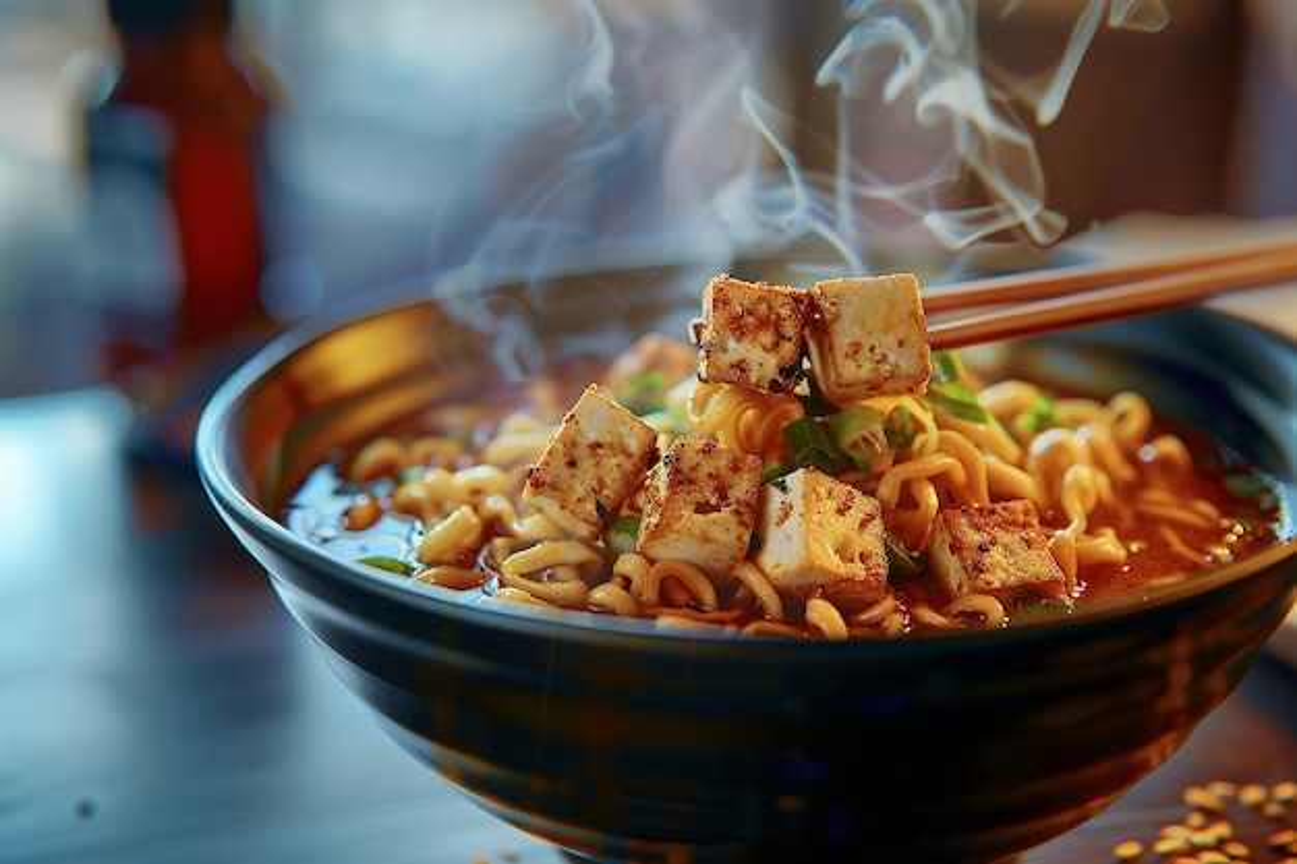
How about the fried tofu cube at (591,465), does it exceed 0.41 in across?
Yep.
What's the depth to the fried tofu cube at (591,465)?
35.0 cm.
